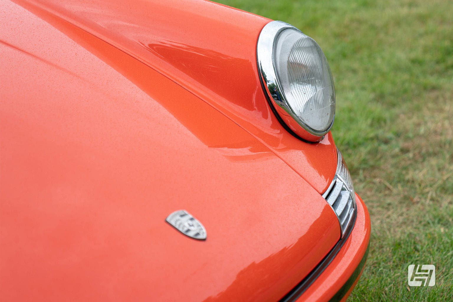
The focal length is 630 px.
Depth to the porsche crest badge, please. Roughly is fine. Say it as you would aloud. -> Nine hundred five millimetres
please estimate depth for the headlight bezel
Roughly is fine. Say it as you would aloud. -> One thousand one hundred fourteen millimetres
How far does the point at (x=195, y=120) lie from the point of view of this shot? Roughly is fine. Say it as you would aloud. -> One thousand fifty-six millimetres
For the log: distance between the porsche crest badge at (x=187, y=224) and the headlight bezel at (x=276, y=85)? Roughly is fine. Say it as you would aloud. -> Three hundred thirty-nine millimetres
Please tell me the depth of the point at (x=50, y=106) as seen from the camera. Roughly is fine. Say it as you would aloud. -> Nine hundred ninety-four millimetres
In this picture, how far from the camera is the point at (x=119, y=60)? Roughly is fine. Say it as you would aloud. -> One thousand one hundred twenty millimetres
